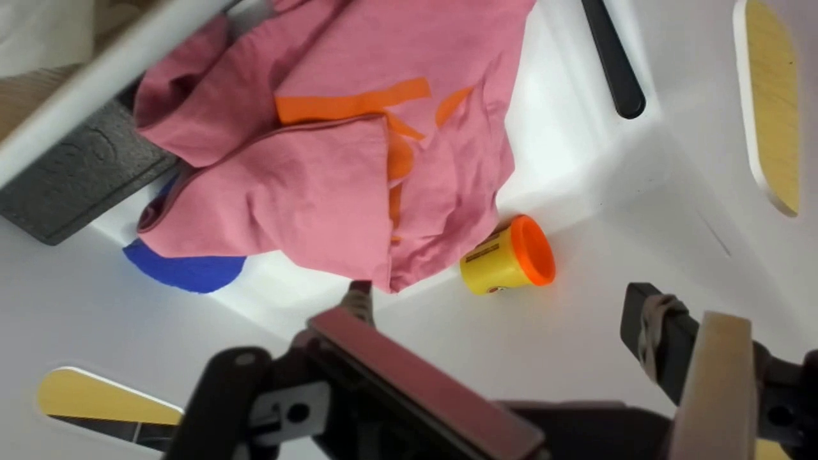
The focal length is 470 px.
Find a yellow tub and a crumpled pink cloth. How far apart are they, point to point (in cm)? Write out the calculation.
Yellow tub: at (494, 268), depth ≈ 33.2 cm
Crumpled pink cloth: at (307, 198), depth ≈ 27.7 cm
Gap in the image plane ≈ 12.9 cm
Depth gap = 33.2 - 27.7 = 5.5 cm
Straight-line distance = √(gap in the image plane² + depth gap²) = √(12.9² + 5.5²) = 14.0 cm
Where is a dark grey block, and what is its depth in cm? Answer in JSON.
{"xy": [77, 176], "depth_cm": 25.5}
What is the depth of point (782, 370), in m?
0.115
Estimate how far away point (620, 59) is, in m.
0.260
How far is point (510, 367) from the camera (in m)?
0.327
